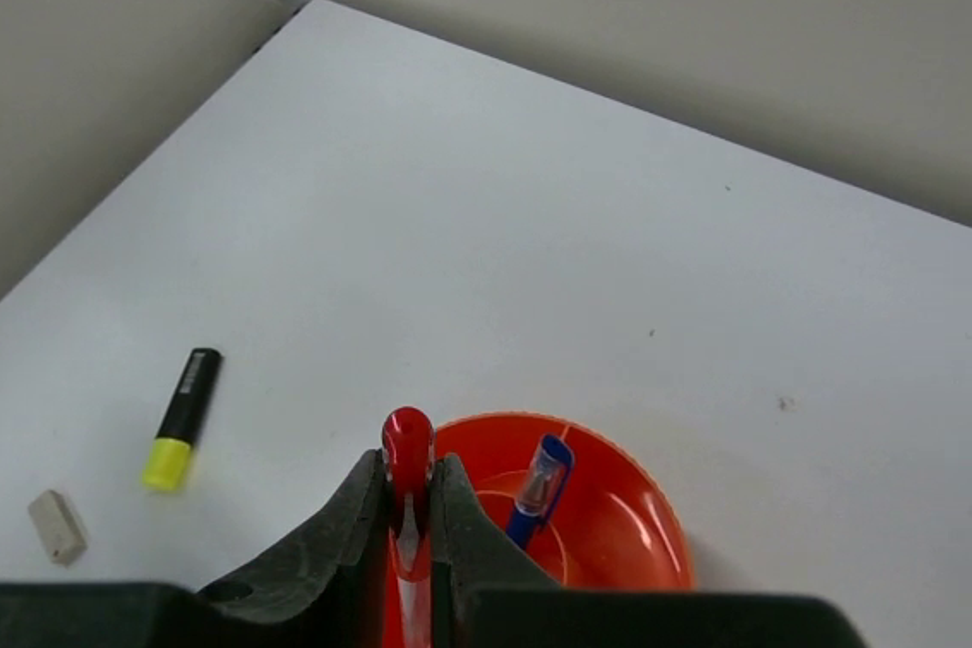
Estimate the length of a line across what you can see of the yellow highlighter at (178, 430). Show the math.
True size ≈ 10.5 cm
Endpoints: (158, 491), (207, 348)
Apparent size = √((207 - 158)² + (491 - 348)²) = 151 px
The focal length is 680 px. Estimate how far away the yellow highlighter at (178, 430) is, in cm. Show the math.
Distance from the camera = focal length × true size / apparent size = 680 × 10.5 / 151 = 47.3 cm
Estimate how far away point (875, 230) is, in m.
0.38
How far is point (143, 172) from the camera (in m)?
0.62
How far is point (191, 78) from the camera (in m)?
0.67
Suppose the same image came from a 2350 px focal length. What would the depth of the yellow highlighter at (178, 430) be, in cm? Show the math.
Distance from the camera = focal length × true size / apparent size = 2350 × 10.5 / 151 = 163.4 cm
